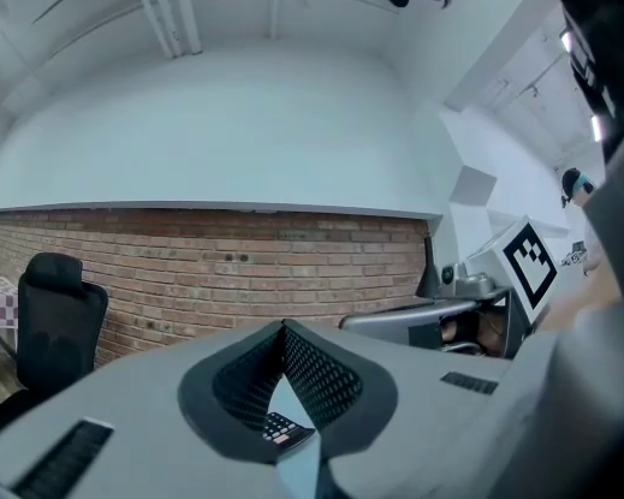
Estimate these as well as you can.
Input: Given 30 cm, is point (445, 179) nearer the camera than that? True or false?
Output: False
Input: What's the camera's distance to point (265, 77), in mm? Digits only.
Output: 810
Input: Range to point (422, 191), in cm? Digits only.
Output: 89.6
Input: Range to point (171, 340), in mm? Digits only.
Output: 632
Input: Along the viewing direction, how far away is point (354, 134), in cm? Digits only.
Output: 85.7
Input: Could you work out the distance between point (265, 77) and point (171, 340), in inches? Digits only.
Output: 61.0
